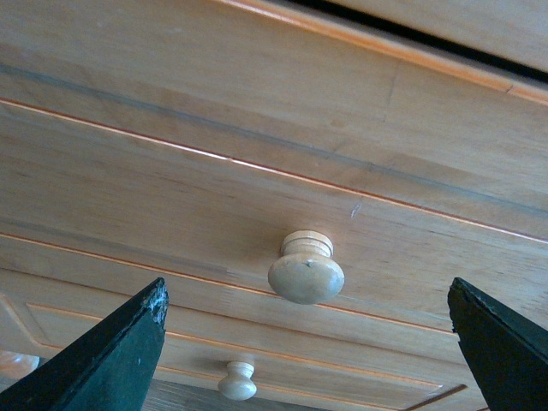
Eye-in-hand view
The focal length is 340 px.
depth of the pale round knob seen at x=236, y=387	22.3 centimeters.
Image up/down needed from the gripper axis for the pale round knob seen at x=236, y=387	Down.
the pale round knob seen at x=236, y=387 left or right of hand	Left.
